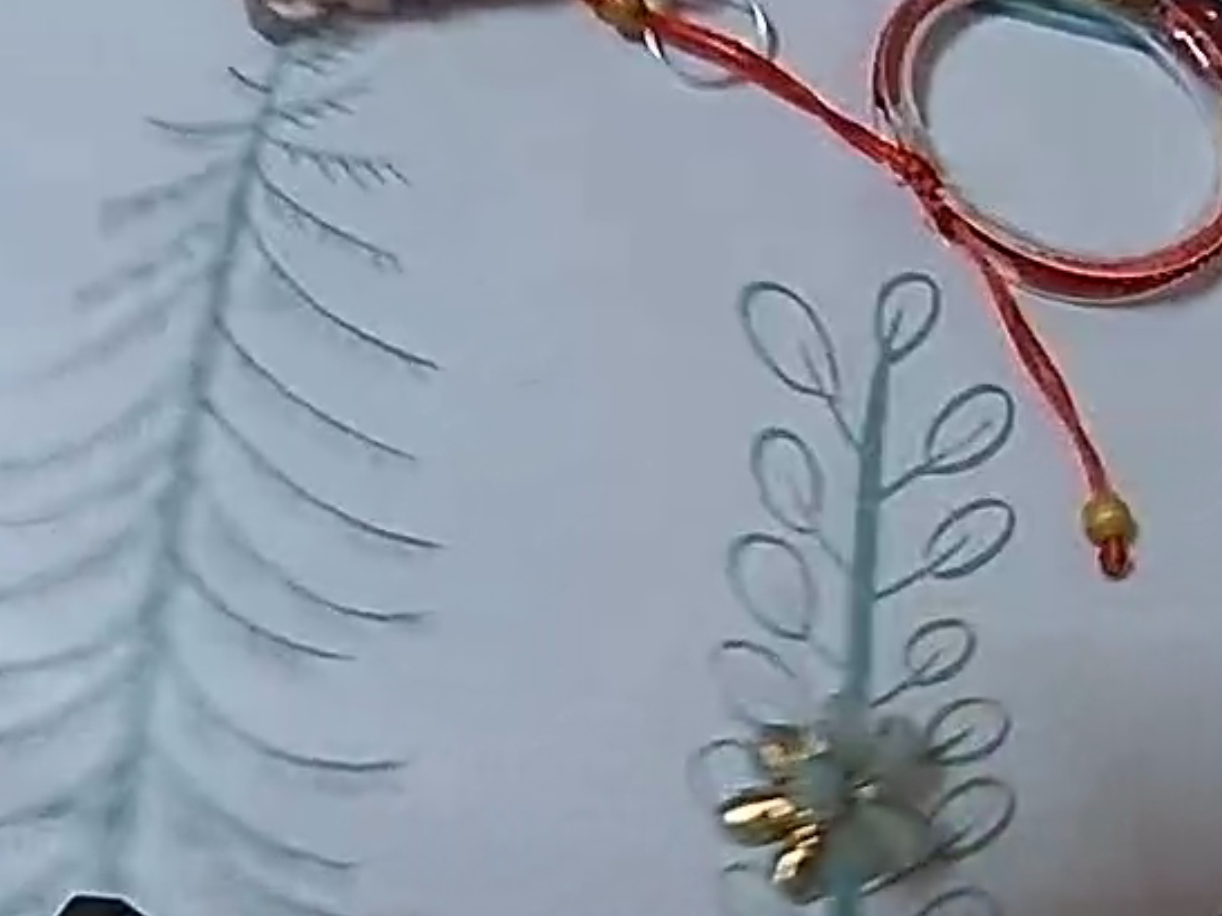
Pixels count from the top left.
- the small flower charm seen at (838, 800) measured width (inches): 1
- lens-to-small flower charm seen at (838, 800) distance (inches): 6
